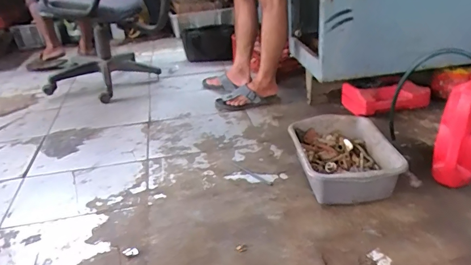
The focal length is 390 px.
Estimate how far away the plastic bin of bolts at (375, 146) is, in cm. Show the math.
Edge pixels: (298, 159), (405, 159)
Physical size ≈ 31.2 cm
Apparent size = 405 - 298 = 107 px
Depth = focal length · physical size / apparent size = 390 · 31.2 / 107 = 113.7 cm
